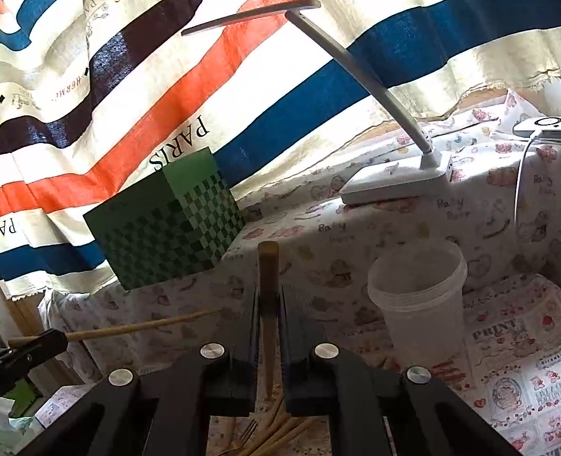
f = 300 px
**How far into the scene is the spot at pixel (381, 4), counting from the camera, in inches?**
8.3 in

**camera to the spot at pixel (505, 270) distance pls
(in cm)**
29.1 cm

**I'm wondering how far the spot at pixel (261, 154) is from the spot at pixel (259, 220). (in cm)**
10.0 cm

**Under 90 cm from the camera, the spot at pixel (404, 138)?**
yes

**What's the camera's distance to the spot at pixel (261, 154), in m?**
0.431 m

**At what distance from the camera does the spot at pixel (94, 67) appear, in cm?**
32.1 cm

